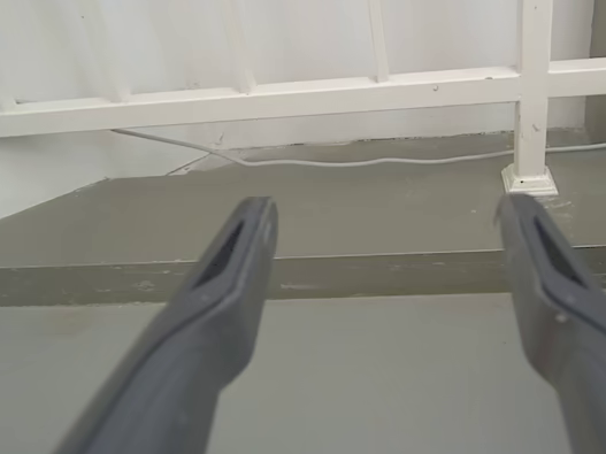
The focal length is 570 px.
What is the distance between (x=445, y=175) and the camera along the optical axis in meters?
0.893

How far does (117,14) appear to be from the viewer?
97.5 cm

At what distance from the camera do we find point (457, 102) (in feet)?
2.443

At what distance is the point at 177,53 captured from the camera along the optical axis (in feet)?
3.470

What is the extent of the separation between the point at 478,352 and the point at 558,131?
49.4cm

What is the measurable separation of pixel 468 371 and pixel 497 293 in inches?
5.36

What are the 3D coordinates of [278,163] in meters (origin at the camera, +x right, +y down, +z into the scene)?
(-0.043, -0.114, 1.023)

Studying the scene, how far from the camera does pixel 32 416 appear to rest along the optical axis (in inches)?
29.35

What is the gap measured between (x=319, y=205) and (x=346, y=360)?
0.260 m

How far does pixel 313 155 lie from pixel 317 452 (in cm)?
55.2

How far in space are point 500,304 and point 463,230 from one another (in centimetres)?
10.8

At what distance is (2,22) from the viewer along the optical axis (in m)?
0.889

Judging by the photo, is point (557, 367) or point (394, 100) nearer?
point (557, 367)

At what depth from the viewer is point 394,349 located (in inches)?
28.04

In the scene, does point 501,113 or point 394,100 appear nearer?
point 394,100

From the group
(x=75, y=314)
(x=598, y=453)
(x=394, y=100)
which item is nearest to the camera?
(x=598, y=453)

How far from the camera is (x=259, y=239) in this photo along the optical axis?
9.6 cm

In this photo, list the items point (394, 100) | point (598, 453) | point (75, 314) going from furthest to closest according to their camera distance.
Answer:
point (75, 314) → point (394, 100) → point (598, 453)

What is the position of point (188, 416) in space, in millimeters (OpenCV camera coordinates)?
(-14, 23, 75)

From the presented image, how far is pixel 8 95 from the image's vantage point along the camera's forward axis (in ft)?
2.953

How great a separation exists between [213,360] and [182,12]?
1031mm

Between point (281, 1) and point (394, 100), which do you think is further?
point (281, 1)

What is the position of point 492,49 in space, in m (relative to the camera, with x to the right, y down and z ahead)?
(0.331, -0.309, 0.938)
